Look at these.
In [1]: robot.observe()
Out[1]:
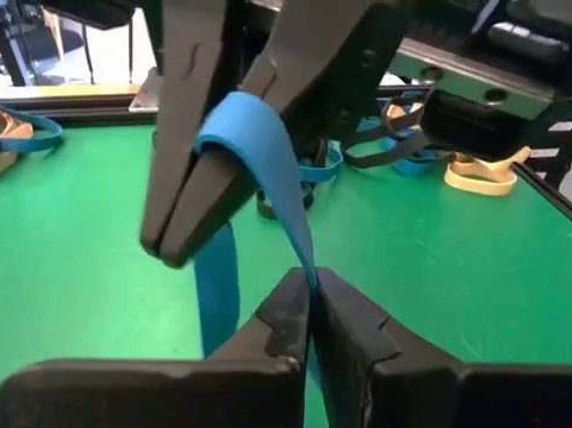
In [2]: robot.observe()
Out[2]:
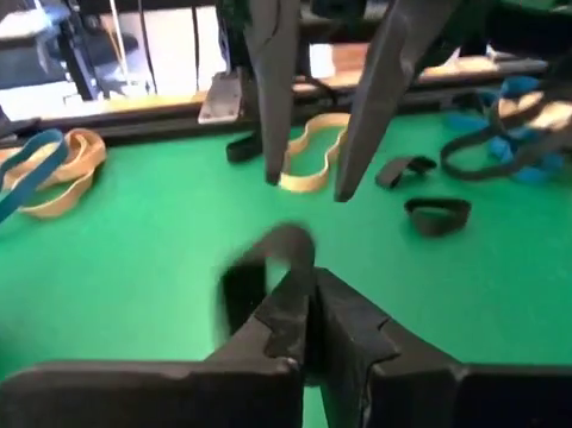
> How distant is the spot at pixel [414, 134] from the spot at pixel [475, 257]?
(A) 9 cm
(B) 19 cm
B
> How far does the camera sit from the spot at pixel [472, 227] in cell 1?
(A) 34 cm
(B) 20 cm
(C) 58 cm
A
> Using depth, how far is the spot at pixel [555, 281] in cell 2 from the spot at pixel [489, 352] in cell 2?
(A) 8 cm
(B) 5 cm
A
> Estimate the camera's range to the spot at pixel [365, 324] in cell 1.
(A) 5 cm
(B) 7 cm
B
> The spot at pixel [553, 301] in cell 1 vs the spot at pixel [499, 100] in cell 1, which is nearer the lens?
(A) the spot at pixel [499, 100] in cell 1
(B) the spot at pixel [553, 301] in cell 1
A
